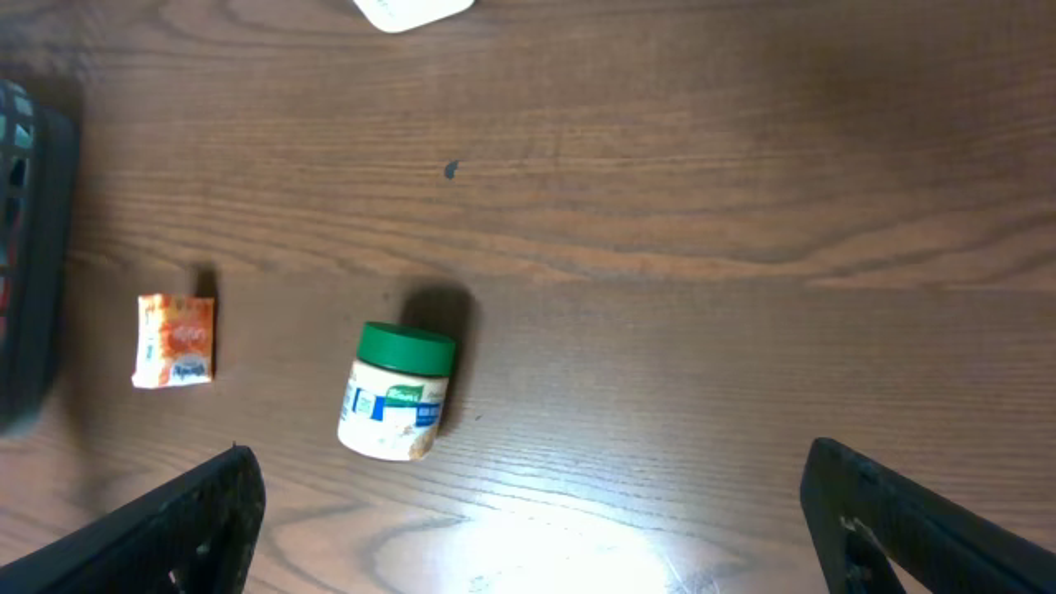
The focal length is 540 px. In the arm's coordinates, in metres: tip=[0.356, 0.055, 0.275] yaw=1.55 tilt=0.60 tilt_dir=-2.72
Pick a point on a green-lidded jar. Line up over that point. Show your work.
Green-lidded jar: pixel (405, 355)
Going straight down, the gripper lands at: (639, 389)
Offset right in the image ≈ -0.144 m
Offset up in the image ≈ 0.022 m
Image right, in the arm's axes = (cos(yaw), sin(yaw)) = (cos(1.55), sin(1.55)) = (0.021, 1.000)
Image up, in the arm's axes = (-sin(yaw), cos(yaw)) = (-1.000, 0.021)
Move = offset right · image right + offset up · image up = -0.144 · (0.021, 1.000) + 0.022 · (-1.000, 0.021) = (-0.025, -0.144) m
Target = tip + move = (0.356, 0.055) + (-0.025, -0.144) = (0.331, -0.089) m
Distance to move = √((-0.025)² + (-0.144)²) = 0.146 m
Already lined up (within 0.02 m)? 0.146 ≥ 0.02, so no
